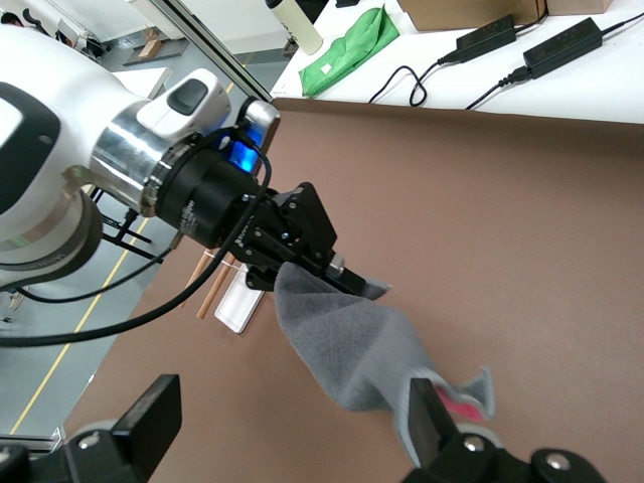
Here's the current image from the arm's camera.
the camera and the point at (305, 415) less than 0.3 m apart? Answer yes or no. no
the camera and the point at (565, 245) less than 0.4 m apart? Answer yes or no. no
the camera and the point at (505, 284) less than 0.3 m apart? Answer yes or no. no
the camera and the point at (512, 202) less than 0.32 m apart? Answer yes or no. no
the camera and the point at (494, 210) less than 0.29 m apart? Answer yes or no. no
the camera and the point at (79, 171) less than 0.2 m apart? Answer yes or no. no
